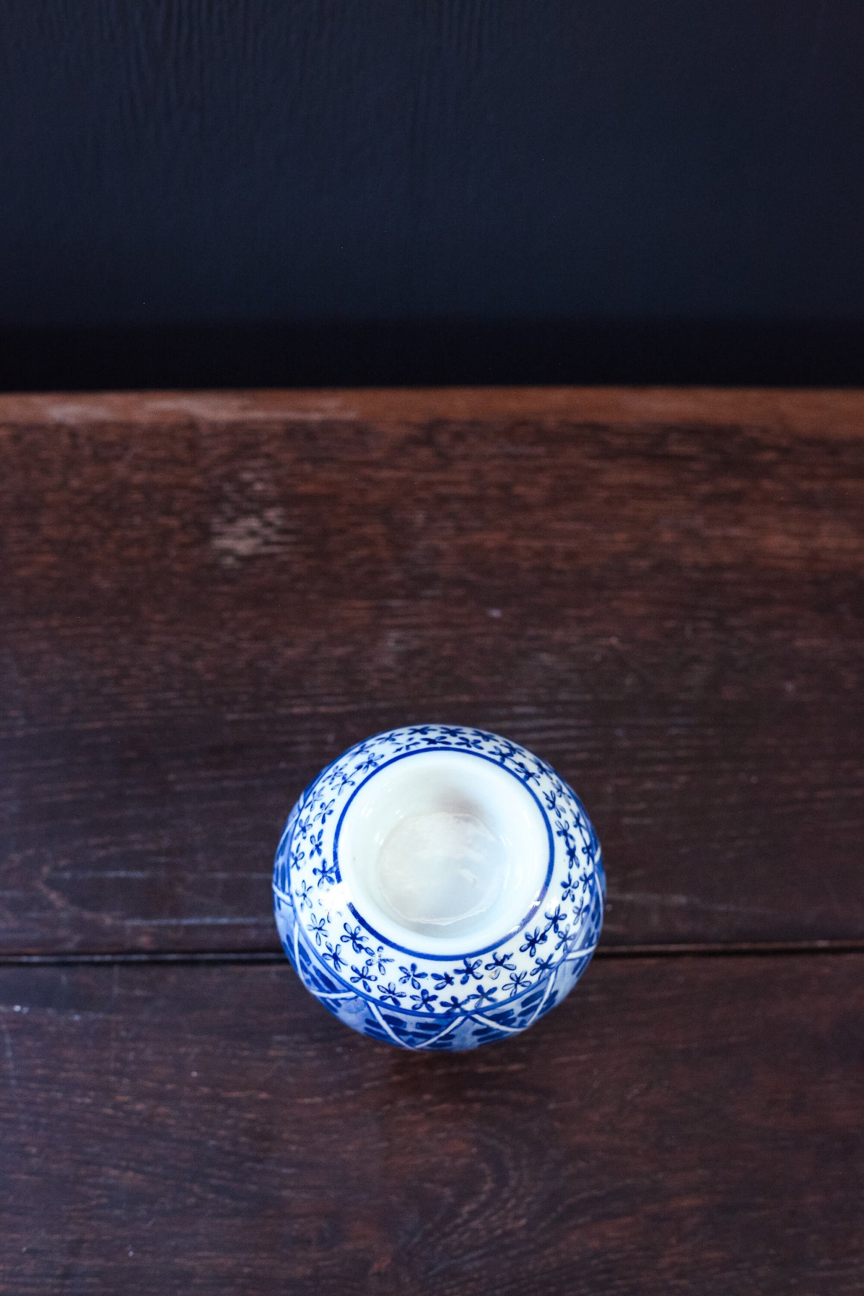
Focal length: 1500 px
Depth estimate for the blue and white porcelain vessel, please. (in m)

0.432 m.

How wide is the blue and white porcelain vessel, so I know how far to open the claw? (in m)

0.090 m.

